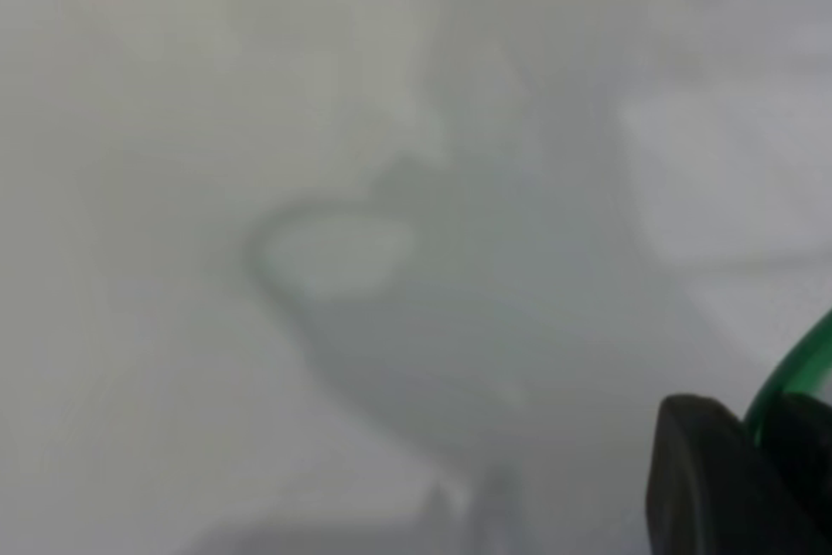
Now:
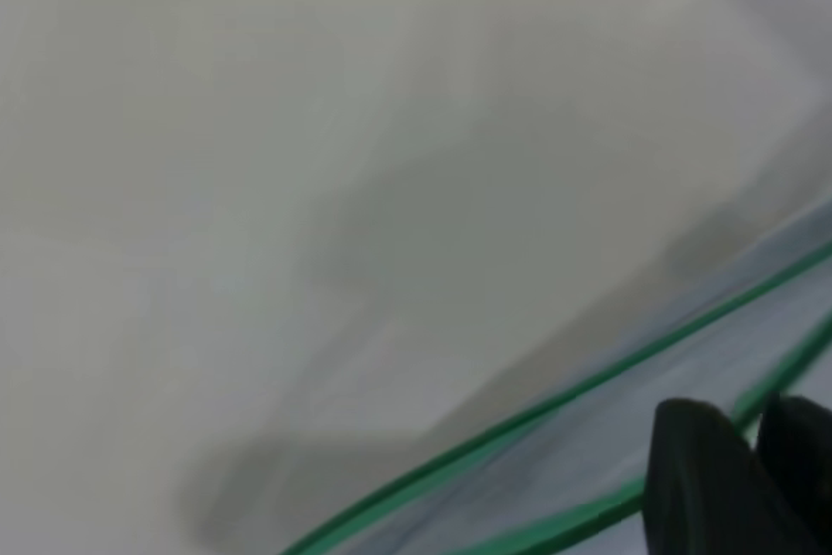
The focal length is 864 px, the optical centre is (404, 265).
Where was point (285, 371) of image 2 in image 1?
out of view
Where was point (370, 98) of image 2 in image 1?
[4, 531]
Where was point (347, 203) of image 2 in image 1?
out of view
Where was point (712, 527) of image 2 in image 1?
on the gripper
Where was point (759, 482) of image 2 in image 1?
on the gripper
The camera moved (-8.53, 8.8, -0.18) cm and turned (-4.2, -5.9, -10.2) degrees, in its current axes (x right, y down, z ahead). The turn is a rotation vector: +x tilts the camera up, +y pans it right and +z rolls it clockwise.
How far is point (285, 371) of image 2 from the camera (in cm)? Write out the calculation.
In image 1: out of view, so can't triangulate
Depth ≈ 25.1 cm
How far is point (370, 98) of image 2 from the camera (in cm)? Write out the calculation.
In image 1: (4, 531)
Lens distortion: small
Corrected for the turn = (4, 531) rotated by (4.2, 5.9, 10.2) degrees = (80, 391)
Disparity in y = 391 - 98 = 293 px
Pixels from centre = 391 - 265 = 126 px
Depth = (focal length × move down - pixels from centre × move ahead) / disparity = (864 × 8.8 - 126 × (-0.18)) / 293 = (7603.2 - (-22.68)) / 293 = 7625.88 / 293 = 26.0 cm
